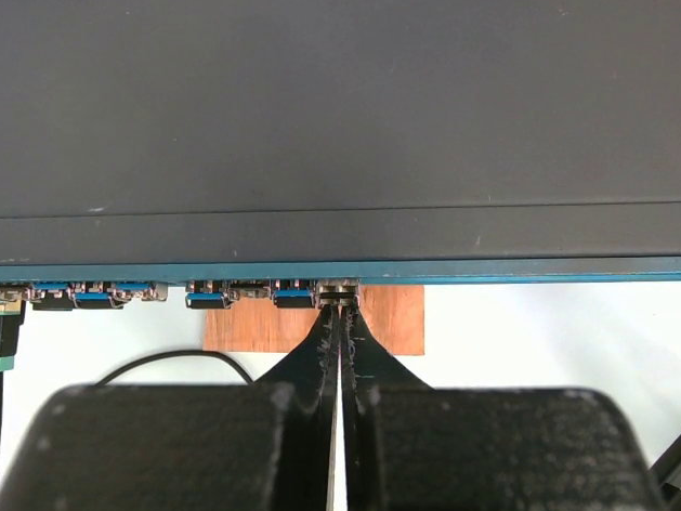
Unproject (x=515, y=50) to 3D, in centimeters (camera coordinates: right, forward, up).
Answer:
(5.6, 13.4, 6.6)

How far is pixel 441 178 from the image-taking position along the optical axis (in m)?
0.129

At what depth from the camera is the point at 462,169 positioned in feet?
0.424

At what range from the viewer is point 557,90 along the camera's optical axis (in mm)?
131

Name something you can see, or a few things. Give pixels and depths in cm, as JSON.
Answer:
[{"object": "plug", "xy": [338, 291], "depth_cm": 13.9}, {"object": "switch", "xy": [341, 128], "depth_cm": 13.4}]

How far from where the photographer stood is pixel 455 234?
0.126 metres

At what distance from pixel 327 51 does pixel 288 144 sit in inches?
1.36

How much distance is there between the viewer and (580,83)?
5.15 inches

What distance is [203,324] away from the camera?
1.424ft

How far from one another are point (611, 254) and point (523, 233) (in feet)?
0.085

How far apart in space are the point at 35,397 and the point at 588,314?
570 mm

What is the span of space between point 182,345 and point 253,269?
0.341m

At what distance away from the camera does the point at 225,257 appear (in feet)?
0.430

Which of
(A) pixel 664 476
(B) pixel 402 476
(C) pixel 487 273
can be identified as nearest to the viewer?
(B) pixel 402 476

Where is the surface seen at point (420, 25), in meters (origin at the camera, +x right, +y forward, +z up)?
(0.026, 0.139, 0.076)

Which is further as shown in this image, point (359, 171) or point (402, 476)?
point (359, 171)

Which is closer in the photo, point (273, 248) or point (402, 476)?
point (402, 476)

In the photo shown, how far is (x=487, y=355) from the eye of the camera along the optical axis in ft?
1.383
